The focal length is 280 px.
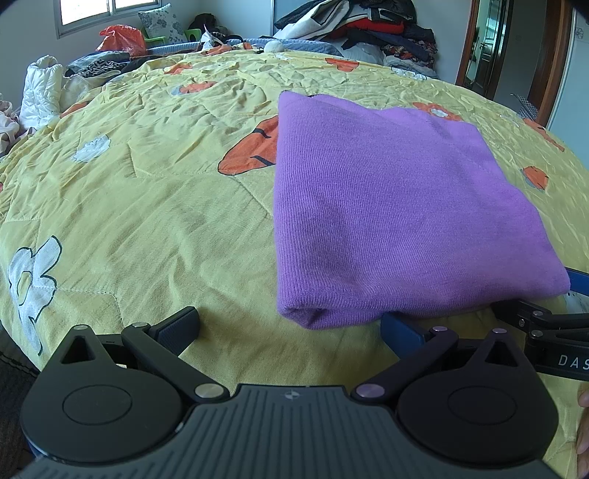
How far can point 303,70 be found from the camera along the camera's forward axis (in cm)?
50.8

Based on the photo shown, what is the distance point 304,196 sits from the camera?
0.16m

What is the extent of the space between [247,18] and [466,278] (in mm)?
3077

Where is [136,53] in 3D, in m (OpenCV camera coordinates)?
(-0.815, -1.017, 1.006)

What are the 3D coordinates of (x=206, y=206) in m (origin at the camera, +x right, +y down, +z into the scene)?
(-0.065, -0.030, 0.204)

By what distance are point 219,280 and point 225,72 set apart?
500 millimetres

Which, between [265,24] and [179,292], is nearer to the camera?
[179,292]

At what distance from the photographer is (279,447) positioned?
0.142 ft

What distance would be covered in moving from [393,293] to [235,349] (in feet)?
0.28

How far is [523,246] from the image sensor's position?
156 millimetres

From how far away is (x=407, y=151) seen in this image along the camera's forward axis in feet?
0.68

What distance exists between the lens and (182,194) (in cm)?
21.6

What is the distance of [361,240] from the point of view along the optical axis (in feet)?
0.51

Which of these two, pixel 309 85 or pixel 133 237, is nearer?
pixel 133 237

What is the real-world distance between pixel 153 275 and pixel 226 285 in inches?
2.02

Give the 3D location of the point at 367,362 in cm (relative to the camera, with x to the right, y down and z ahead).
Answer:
(3.9, 6.0, 12.8)

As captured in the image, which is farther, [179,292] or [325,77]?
[325,77]

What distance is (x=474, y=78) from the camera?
3.03 m

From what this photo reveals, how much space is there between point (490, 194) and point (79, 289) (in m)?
0.34

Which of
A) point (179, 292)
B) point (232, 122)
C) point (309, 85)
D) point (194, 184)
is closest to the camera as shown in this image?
point (179, 292)

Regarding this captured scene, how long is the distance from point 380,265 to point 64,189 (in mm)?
320

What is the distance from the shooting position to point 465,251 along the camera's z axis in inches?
6.02

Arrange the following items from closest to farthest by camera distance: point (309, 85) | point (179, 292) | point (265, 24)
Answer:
1. point (179, 292)
2. point (309, 85)
3. point (265, 24)
